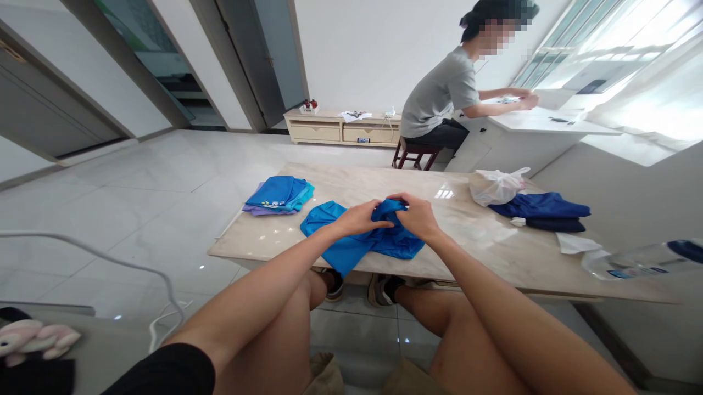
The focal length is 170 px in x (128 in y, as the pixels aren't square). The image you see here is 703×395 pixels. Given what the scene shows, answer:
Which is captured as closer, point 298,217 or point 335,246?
point 335,246

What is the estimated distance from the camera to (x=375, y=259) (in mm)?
525

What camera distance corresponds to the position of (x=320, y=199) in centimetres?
74.7

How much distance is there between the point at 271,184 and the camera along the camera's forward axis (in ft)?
2.36

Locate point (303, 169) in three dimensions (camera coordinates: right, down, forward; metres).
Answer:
(-0.252, -0.212, 0.951)

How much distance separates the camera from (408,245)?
55.0cm

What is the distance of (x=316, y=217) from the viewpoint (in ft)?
2.15

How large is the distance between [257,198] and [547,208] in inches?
42.60

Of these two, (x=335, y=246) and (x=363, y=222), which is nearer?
(x=363, y=222)

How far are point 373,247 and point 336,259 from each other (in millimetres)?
122

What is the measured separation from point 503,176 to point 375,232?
60.8 centimetres

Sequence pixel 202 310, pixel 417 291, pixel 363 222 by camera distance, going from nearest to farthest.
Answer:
pixel 202 310 → pixel 363 222 → pixel 417 291

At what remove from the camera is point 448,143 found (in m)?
1.21

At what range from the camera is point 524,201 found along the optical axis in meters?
0.69

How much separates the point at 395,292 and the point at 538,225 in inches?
24.49

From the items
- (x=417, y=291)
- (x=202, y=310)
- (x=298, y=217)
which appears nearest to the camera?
(x=202, y=310)

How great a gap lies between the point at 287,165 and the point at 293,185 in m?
0.37

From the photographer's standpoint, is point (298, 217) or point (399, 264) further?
point (298, 217)

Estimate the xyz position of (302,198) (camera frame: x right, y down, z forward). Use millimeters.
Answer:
(-193, 4, 711)

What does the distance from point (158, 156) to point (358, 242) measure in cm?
270.3

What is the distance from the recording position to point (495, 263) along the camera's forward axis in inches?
21.03

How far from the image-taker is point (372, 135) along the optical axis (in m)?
2.01

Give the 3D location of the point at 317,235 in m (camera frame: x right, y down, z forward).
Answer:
(-0.058, 0.093, 0.321)
